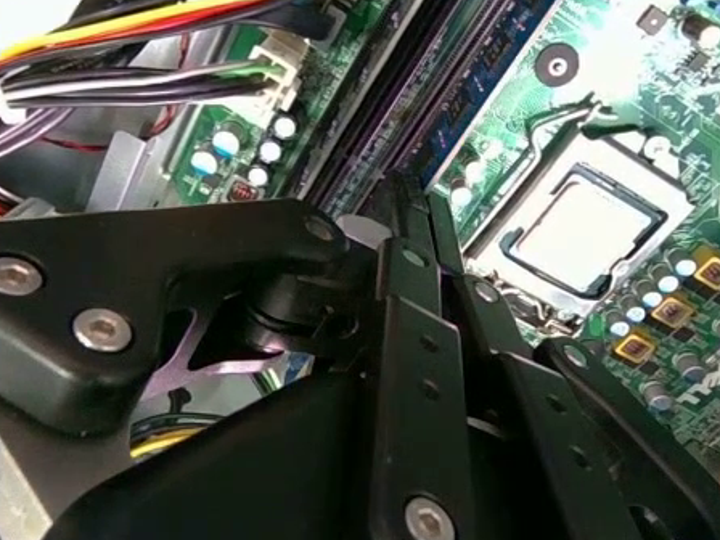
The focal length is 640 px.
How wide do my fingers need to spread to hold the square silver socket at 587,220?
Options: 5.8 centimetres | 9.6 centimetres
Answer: 5.8 centimetres
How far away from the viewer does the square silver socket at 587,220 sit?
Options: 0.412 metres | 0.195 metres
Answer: 0.195 metres
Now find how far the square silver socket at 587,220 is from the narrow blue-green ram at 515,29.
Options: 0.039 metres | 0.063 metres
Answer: 0.063 metres
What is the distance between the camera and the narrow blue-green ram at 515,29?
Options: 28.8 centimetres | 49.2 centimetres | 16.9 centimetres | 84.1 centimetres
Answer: 16.9 centimetres
